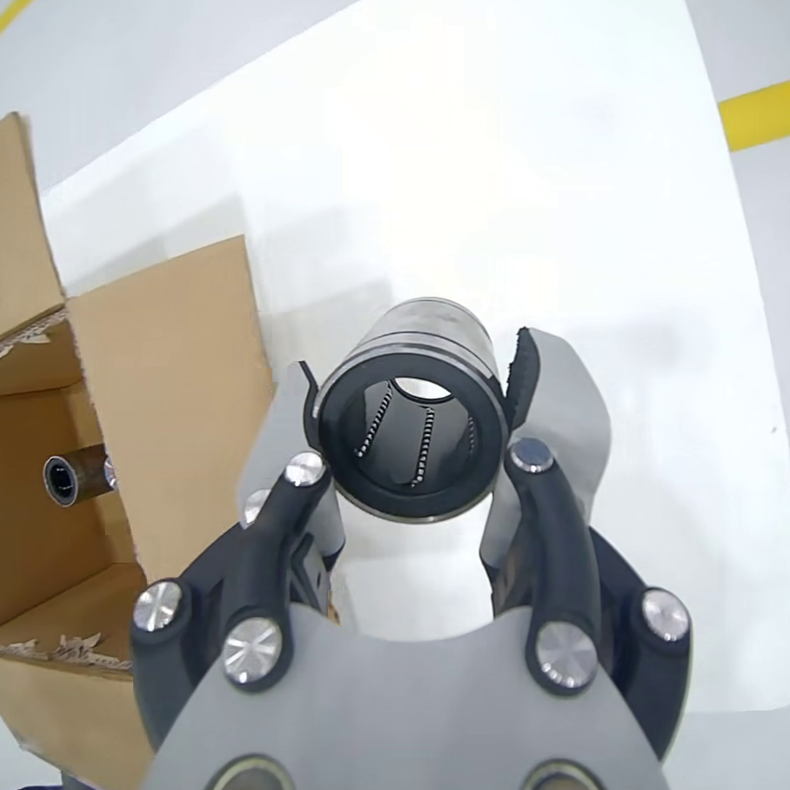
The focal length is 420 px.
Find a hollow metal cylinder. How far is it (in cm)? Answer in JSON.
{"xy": [410, 415], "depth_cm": 13.6}
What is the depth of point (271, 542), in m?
0.075
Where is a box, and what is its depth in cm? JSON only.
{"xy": [16, 574], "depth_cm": 38.2}
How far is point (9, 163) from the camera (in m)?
0.224
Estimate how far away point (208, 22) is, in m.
1.096
